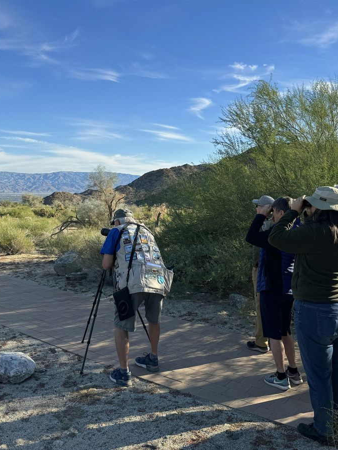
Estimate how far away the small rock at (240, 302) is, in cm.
708.6
